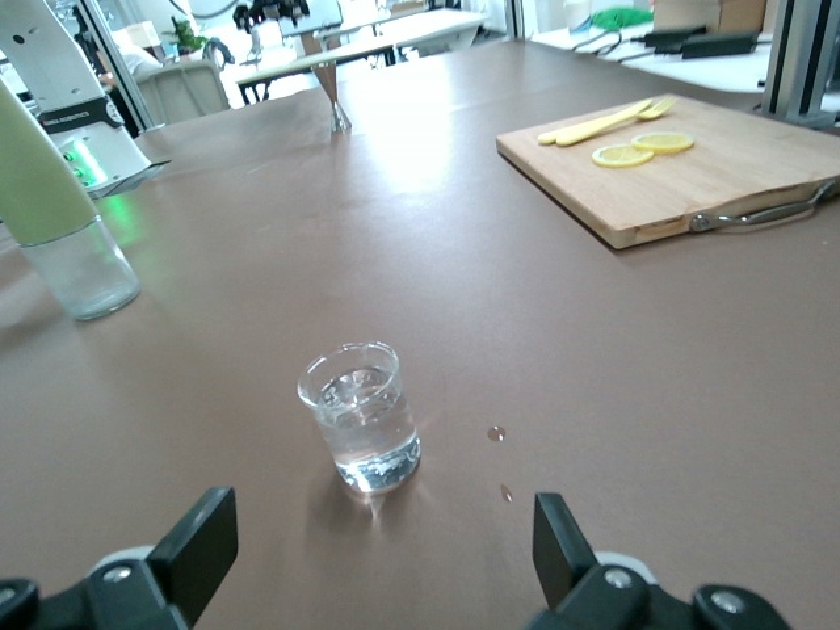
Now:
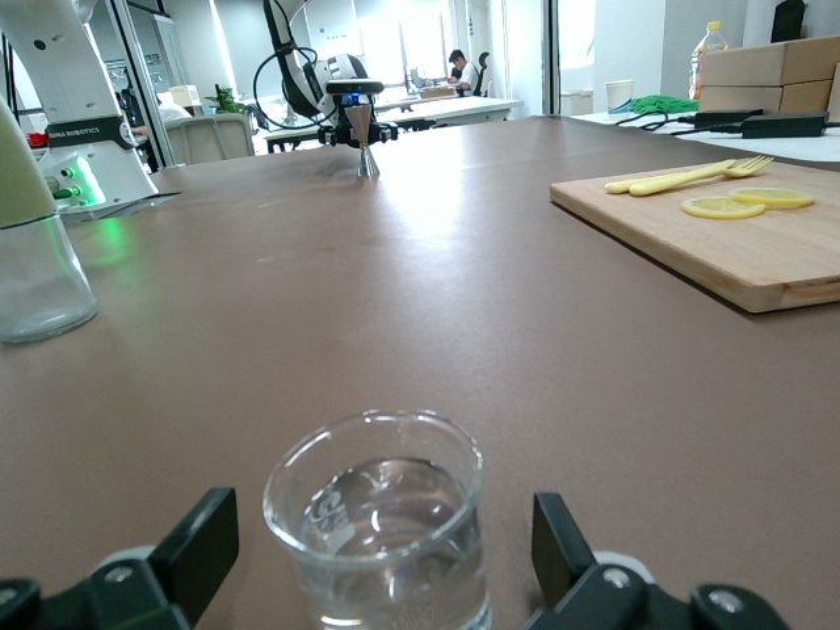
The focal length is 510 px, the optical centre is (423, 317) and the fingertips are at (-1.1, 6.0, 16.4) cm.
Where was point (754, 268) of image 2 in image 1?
[621, 214]
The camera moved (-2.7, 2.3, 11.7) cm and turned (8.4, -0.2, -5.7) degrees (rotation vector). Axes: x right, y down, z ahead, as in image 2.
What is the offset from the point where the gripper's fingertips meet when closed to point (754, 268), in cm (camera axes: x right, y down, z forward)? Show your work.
Match in image 1: (621, 214)
Lens distortion: small
Without the rotation = (621, 214) rotated by (-8.4, 0.2, 5.7) degrees = (625, 310)
Shift in x = 625 - 754 = -129 px
Pixels from centre = 625 - 423 = 202 px
Depth = (focal length * move right - pixels from centre * move ahead) / shift = (510 * (-2.7) - 202 * 11.7) / (-129) = (-1377 - 2363.4) / (-129) = -3740.4 / (-129) = 29.0 cm
Right of the camera ≈ 19.0 cm
Down from the camera ≈ -2.8 cm
From the fingertips = (right, down, depth) - fingertips = (19.0, -2.8, 29.0) - (-1.1, 6.0, 16.4) = (20.1, -8.8, 12.6) cm
Between the fingers? no
